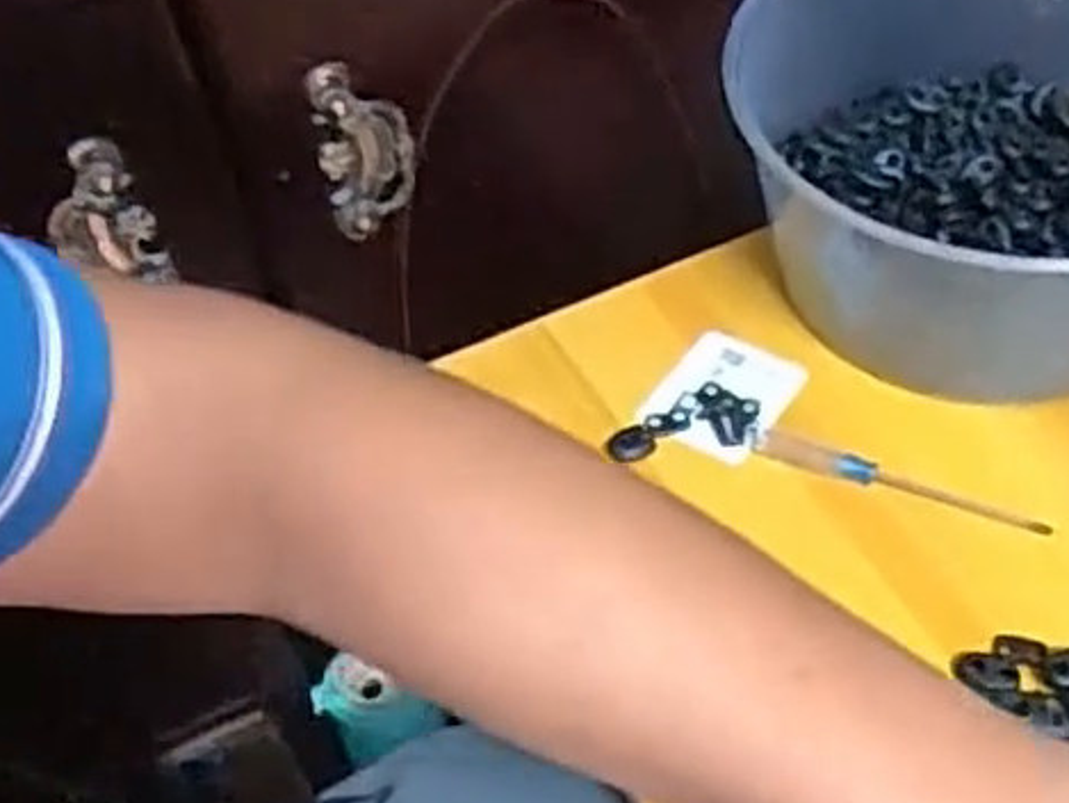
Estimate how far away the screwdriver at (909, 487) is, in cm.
53.9
